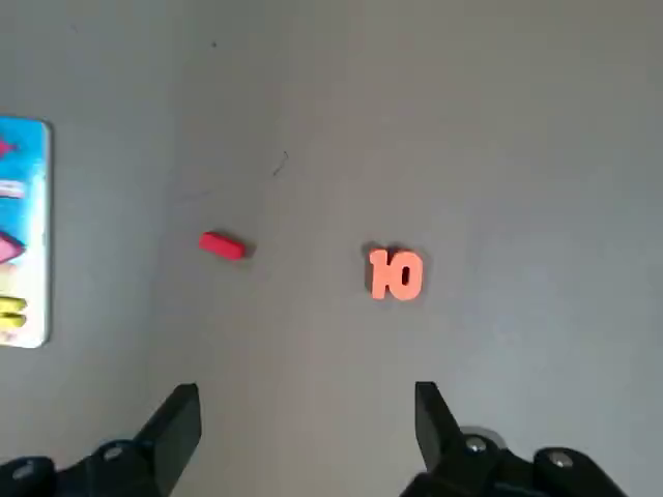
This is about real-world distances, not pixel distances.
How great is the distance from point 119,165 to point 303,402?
0.763ft

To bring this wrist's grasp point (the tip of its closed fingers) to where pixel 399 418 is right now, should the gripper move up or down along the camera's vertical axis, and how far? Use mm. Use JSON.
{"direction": "down", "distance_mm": 82}

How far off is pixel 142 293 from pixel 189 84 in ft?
0.54

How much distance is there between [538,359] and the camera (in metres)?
0.31

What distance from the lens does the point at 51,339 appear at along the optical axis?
0.32 m

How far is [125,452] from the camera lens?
0.10 meters

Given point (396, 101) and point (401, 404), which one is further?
point (401, 404)

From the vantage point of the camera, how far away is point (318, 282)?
0.31m

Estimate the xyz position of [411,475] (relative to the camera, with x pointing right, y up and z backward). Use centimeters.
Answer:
(6.5, -18.7, -33.0)

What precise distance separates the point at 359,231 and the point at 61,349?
10.17 inches

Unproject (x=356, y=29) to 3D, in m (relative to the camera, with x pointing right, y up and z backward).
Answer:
(0.017, 0.157, -0.282)

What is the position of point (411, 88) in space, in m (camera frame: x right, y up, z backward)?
(0.057, 0.116, -0.287)

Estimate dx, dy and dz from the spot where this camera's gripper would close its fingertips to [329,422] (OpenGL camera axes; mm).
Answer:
(6, -86, -169)

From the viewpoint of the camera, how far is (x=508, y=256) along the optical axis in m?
0.30

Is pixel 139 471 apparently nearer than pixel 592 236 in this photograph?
Yes

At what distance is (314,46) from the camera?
285 mm

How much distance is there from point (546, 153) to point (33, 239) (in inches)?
15.44

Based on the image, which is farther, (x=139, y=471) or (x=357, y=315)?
(x=357, y=315)

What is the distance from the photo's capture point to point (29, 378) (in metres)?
0.33

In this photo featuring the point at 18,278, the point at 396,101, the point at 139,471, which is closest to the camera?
the point at 139,471

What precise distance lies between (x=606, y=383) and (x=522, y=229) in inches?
5.64

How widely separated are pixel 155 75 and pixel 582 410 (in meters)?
0.42

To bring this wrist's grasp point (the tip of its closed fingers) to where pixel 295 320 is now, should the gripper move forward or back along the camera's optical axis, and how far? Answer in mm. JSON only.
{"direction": "forward", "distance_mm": 158}

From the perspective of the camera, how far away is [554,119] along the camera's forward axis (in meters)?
0.29

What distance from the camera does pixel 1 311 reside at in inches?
12.33

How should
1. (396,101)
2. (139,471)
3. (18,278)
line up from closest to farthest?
(139,471) → (396,101) → (18,278)

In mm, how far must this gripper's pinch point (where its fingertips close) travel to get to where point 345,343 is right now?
162
